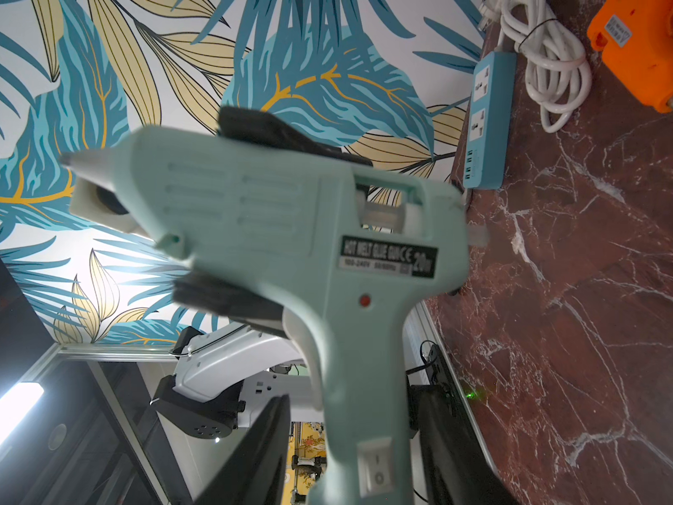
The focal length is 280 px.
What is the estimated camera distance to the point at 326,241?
77 millimetres

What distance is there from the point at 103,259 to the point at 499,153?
0.823m

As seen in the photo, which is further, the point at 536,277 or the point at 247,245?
the point at 536,277

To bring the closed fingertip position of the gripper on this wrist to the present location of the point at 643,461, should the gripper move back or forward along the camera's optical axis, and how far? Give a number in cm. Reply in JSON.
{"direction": "forward", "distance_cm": 10.1}

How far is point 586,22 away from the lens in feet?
0.813

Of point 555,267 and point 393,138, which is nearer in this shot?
point 555,267

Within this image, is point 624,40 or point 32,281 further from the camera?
point 32,281

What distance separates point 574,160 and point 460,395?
0.362 meters

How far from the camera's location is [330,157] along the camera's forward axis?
9.5cm

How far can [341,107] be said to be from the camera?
531 mm

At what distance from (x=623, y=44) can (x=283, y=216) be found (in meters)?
0.289

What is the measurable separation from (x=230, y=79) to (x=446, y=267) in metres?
0.555

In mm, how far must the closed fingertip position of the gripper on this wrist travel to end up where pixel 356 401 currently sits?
17

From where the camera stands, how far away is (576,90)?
0.816ft

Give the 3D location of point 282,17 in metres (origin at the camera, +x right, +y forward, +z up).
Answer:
(-0.087, 0.463, 0.358)

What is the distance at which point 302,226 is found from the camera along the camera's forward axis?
0.076 meters

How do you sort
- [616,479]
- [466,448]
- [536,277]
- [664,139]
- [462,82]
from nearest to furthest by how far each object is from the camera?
[466,448] < [664,139] < [616,479] < [536,277] < [462,82]

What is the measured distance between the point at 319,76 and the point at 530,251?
0.430 metres

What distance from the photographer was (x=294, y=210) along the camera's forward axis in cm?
7.6

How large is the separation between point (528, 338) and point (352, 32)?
1.660ft

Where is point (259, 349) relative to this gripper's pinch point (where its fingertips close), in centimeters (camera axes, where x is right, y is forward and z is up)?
(-8.5, 20.7, -4.4)

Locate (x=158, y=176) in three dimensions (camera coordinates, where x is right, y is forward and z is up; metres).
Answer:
(-0.043, 0.072, 0.017)

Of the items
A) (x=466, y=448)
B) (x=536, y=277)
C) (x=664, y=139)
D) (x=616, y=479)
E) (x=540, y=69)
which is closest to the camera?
(x=466, y=448)

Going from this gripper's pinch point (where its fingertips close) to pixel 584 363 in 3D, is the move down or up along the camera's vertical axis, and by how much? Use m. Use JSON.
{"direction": "down", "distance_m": 0.044}

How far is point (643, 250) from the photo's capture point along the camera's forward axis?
199mm

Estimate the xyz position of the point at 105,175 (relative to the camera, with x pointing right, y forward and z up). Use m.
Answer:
(-0.059, 0.076, 0.018)

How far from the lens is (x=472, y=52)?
49.3 centimetres
